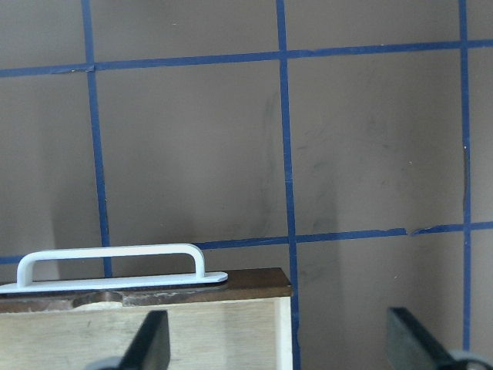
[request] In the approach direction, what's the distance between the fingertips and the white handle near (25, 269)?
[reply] 15.7 cm
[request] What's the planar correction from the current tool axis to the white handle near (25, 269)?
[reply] left 21.3 cm and down 3.2 cm
